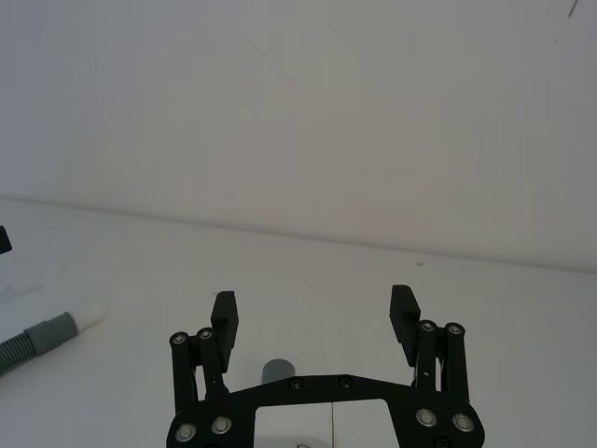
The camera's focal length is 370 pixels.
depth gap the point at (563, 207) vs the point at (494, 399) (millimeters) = 181
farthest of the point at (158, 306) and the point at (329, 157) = point at (329, 157)
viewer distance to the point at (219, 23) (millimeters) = 495
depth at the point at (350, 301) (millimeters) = 485
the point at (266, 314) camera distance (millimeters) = 453
